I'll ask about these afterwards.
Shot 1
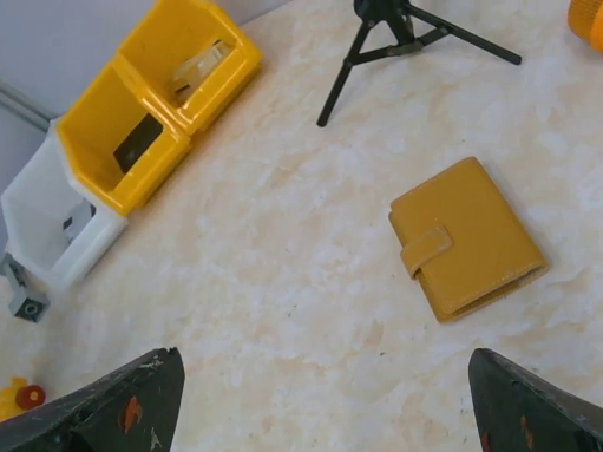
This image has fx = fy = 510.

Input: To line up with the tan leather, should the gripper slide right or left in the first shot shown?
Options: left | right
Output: right
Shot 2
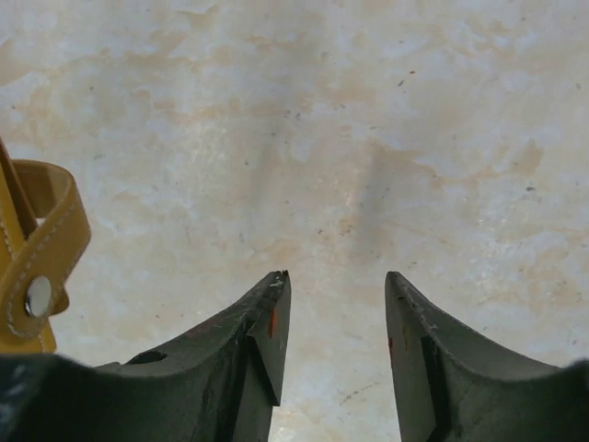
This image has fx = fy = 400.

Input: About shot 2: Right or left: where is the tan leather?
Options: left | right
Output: left
